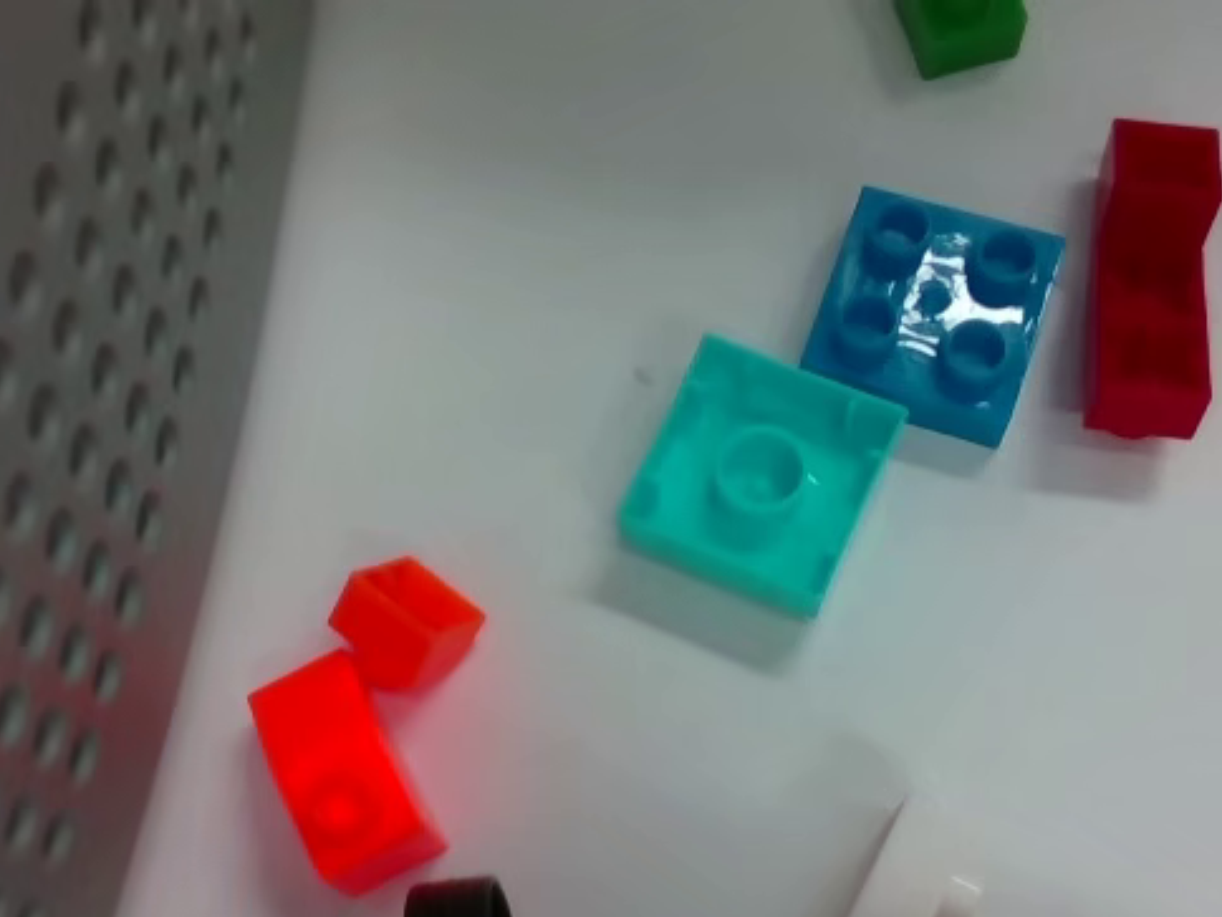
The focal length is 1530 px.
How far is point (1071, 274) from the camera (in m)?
0.236
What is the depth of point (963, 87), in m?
0.248
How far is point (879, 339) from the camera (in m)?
0.224
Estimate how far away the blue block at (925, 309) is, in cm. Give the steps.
Actual span: about 3.1 cm
Edge pixels: (832, 278), (1033, 345)
Span in the image = sqrt((1033 - 832)^2 + (345 - 278)^2) = 212 px
Distance = focal length * actual span / span in the image = 1530 * 3.1 / 212 = 22.4 cm
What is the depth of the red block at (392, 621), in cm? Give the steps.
Actual span: about 1.9 cm
Edge pixels: (346, 586), (450, 666)
Span in the image = sqrt((450 - 346)^2 + (666 - 586)^2) = 131 px
Distance = focal length * actual span / span in the image = 1530 * 1.9 / 131 = 22.2 cm
